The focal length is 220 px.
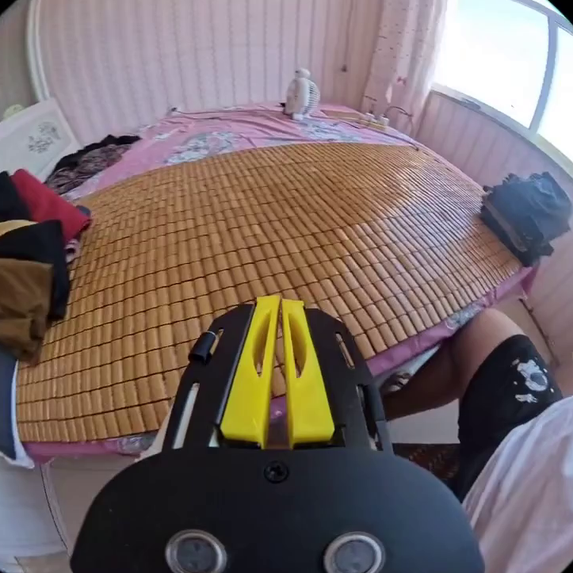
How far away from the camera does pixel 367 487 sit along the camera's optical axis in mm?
39

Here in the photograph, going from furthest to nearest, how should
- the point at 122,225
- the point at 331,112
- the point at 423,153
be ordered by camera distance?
the point at 331,112, the point at 423,153, the point at 122,225

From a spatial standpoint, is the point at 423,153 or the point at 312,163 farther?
the point at 423,153

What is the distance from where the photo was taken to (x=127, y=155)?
30.39 inches

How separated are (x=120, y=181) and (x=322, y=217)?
712 millimetres

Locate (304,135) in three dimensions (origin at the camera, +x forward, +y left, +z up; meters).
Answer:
(0.841, -0.080, 0.653)

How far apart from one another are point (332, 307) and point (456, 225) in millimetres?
496

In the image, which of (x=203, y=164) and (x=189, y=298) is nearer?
(x=189, y=298)

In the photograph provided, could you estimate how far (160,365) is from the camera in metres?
0.268

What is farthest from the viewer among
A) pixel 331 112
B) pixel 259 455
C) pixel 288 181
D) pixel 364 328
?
pixel 331 112

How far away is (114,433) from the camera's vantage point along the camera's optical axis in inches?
8.12

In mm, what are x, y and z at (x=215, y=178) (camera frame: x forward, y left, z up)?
(578, 202, 310)

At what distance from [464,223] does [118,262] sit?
2.948 ft

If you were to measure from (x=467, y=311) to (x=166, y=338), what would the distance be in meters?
0.561

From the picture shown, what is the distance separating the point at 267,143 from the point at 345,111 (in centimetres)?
99.0

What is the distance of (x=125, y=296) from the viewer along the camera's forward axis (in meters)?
0.331

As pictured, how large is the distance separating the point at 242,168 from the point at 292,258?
1.317 ft

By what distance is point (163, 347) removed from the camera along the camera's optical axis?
0.286 m

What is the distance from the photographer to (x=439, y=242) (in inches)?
18.06

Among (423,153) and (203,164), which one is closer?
(203,164)

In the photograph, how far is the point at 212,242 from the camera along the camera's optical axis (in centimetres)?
41.8

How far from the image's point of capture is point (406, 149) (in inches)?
34.31

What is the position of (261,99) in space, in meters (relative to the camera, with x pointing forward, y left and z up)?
(1.343, 0.187, 1.424)
